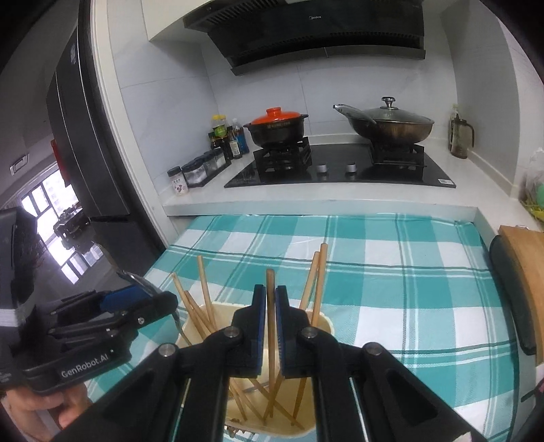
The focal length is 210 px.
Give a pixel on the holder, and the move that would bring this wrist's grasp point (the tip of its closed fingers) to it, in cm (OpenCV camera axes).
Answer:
(325, 321), offset (5.3, 4.5, 5.2)

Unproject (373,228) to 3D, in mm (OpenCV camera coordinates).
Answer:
(242, -16, 440)

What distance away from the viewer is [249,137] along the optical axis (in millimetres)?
1035

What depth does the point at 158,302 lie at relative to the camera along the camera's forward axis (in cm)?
13.9

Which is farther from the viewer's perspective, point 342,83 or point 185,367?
point 342,83

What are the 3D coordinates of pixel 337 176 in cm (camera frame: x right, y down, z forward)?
(20.2, -17.1, 57.0)

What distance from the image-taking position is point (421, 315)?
251 mm

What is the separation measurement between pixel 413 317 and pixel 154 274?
58.7 centimetres

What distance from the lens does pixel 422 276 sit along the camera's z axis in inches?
12.00

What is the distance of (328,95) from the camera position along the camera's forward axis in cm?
77.4

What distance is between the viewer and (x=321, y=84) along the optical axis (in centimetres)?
74.8

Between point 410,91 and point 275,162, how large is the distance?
723 millimetres

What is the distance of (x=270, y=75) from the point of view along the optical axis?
2.581ft

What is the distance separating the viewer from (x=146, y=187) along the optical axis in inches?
25.59

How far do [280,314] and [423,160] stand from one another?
778mm

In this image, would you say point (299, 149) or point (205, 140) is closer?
point (299, 149)

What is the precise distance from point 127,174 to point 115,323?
701 mm

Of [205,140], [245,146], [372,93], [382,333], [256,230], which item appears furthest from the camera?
[245,146]
